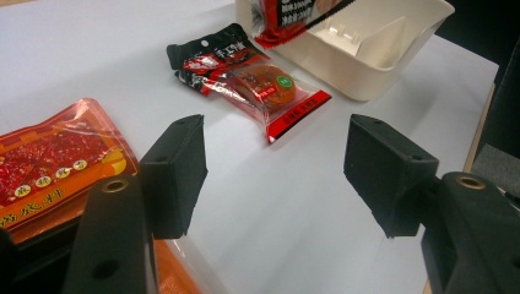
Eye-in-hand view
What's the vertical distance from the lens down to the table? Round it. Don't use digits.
Eighteen centimetres.
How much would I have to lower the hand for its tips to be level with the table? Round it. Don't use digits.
Ten centimetres.
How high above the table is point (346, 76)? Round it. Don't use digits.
Three centimetres.
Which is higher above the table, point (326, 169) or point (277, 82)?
Point (277, 82).
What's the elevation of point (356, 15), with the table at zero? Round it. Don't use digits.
Four centimetres.
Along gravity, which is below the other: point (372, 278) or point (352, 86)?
Point (372, 278).
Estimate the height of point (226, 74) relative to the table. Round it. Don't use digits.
Two centimetres.
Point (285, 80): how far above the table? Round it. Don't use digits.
Two centimetres.
